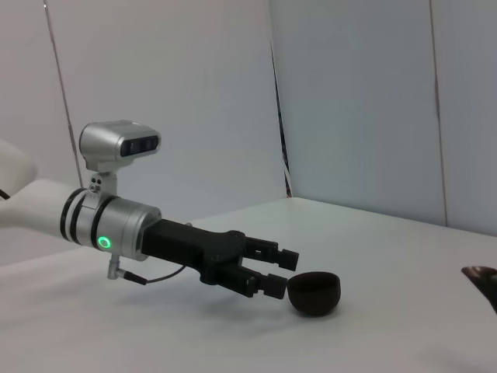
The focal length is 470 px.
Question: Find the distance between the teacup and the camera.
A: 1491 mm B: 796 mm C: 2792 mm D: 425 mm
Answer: D: 425 mm

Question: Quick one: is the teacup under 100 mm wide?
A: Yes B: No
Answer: A: Yes

